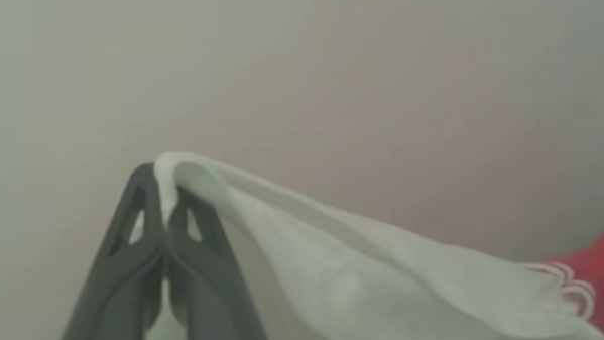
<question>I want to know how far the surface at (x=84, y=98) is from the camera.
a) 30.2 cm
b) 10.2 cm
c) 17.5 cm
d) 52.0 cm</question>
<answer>a) 30.2 cm</answer>
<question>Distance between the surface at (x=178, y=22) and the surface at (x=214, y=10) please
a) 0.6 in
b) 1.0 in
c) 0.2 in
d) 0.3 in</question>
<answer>b) 1.0 in</answer>
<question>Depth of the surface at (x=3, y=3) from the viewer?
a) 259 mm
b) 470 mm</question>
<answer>a) 259 mm</answer>
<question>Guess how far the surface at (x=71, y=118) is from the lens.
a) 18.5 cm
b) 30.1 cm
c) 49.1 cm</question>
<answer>b) 30.1 cm</answer>
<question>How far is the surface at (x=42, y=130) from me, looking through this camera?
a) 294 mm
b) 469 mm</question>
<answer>a) 294 mm</answer>
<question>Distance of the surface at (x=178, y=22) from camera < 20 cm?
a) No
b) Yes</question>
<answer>a) No</answer>
